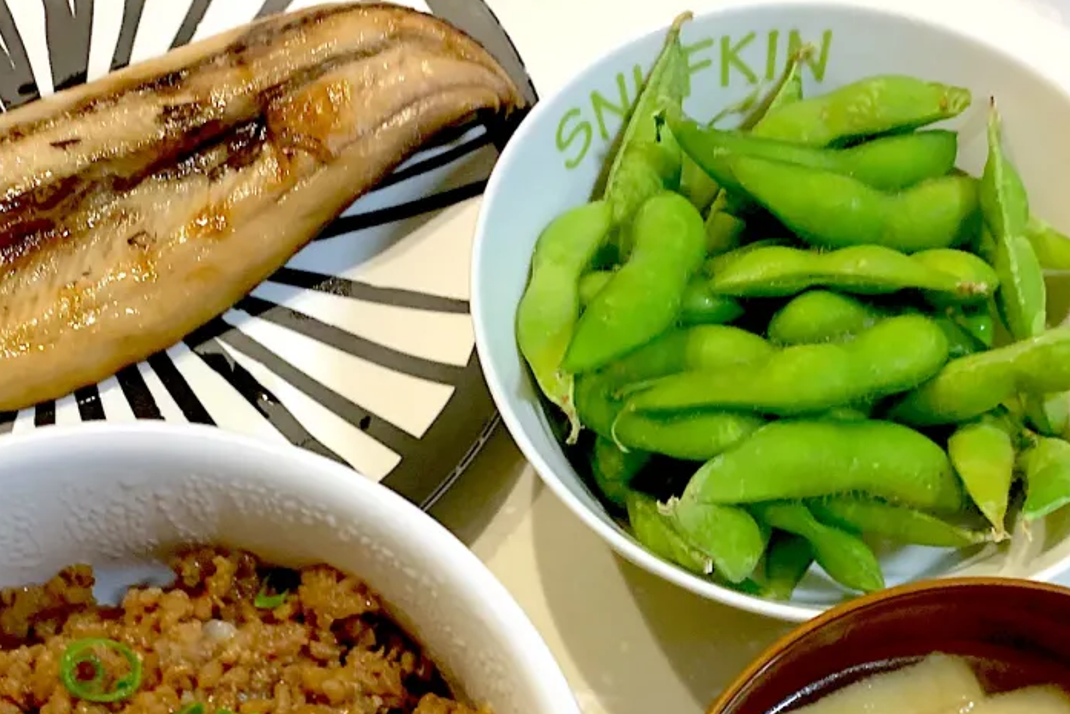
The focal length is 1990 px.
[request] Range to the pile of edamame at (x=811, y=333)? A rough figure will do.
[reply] about 352 millimetres
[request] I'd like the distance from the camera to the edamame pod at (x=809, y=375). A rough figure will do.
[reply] about 342 millimetres
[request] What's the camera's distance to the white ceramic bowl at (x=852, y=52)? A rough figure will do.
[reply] about 372 millimetres
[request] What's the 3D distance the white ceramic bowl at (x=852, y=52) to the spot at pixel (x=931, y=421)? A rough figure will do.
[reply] about 74 millimetres
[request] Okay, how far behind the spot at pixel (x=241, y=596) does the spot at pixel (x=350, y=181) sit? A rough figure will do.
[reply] about 56 millimetres
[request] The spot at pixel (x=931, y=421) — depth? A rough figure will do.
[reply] about 355 millimetres
